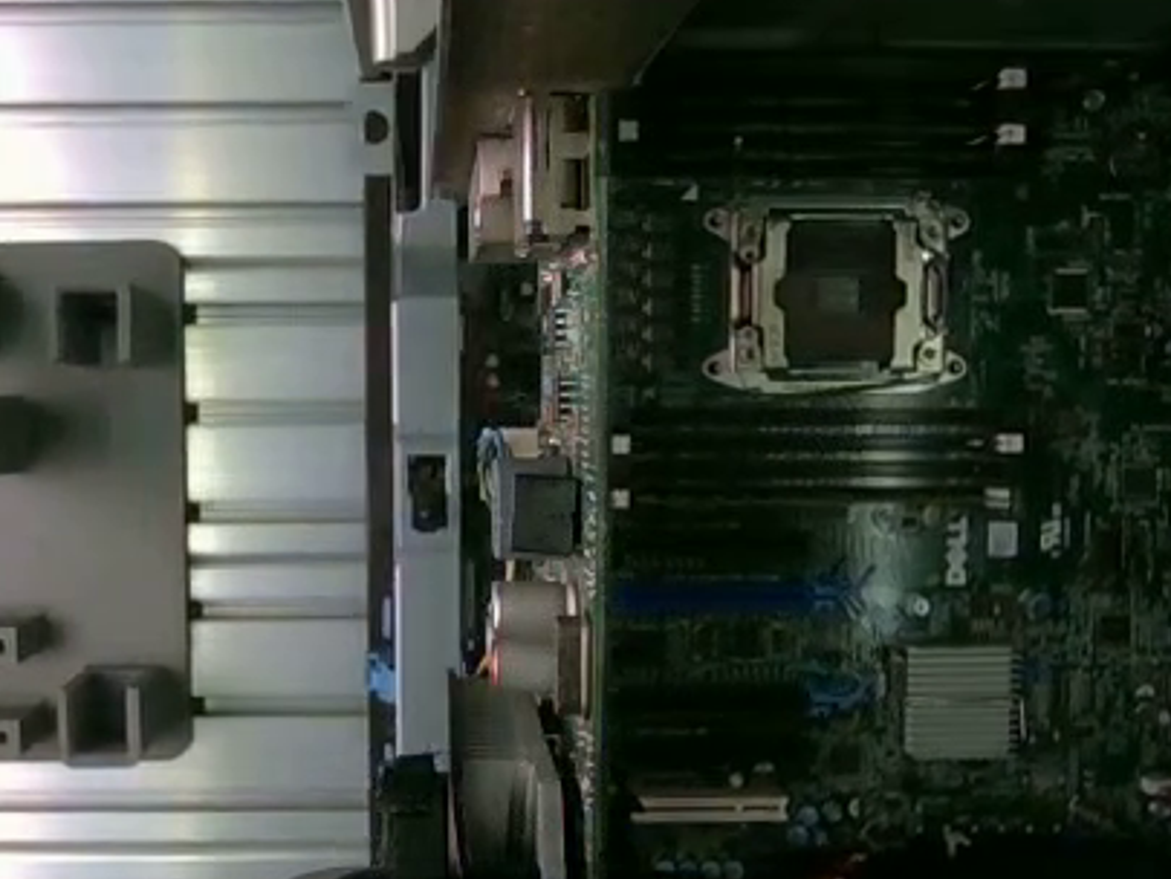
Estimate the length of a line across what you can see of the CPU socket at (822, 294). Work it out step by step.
Actual span ≈ 8.4 cm
Endpoints: (730, 294), (946, 294)
Span in the image = 946 − 730 = 216 px
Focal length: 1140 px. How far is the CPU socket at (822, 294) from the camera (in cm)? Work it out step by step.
Depth = focal length × actual span / span in the image = 1140 × 8.4 / 216 = 44.3 cm
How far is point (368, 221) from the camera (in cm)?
43.8
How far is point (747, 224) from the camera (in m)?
0.432
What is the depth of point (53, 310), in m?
0.411
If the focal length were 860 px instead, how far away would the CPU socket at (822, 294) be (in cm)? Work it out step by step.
Depth = focal length × actual span / span in the image = 860 × 8.4 / 216 = 33.4 cm
